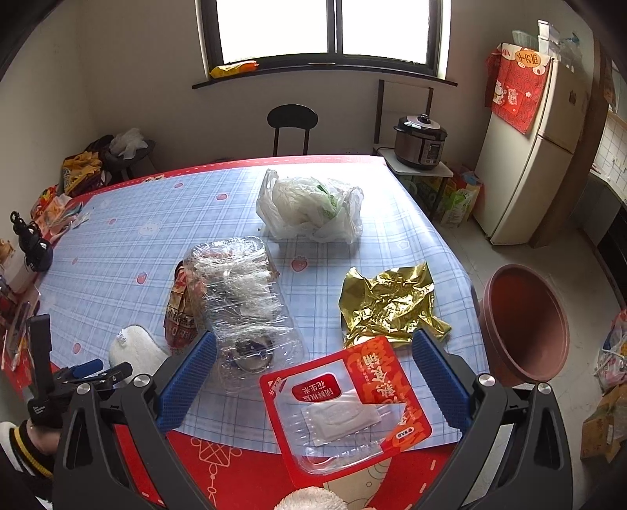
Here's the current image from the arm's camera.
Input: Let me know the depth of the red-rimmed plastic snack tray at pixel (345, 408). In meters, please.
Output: 0.236 meters
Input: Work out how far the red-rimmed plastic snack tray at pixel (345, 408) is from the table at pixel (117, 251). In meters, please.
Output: 0.551 meters
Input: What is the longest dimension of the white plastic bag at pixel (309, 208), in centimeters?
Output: 17.7 centimeters
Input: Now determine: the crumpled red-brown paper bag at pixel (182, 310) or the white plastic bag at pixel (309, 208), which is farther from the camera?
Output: the white plastic bag
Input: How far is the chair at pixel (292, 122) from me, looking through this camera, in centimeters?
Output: 95.6 centimeters
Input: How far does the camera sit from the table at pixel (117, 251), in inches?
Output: 16.6 inches
